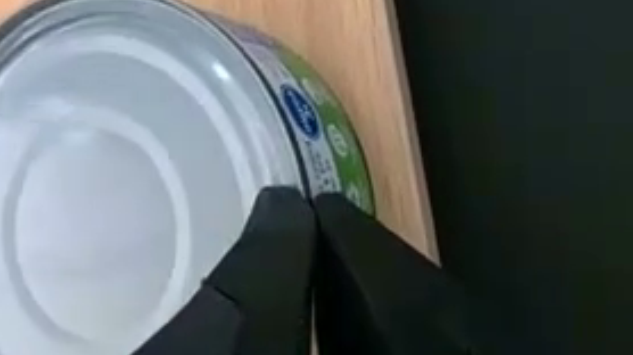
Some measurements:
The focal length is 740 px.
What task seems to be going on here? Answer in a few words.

Reaching for or handling a tin

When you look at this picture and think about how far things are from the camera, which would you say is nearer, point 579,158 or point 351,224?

point 351,224

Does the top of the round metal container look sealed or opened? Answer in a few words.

It looks sealed

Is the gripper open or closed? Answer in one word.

Closed

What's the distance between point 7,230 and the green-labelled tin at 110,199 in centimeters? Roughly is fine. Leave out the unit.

2

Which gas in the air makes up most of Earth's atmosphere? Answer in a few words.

Nitrogen

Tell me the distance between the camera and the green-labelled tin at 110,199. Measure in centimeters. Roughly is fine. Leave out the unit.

13

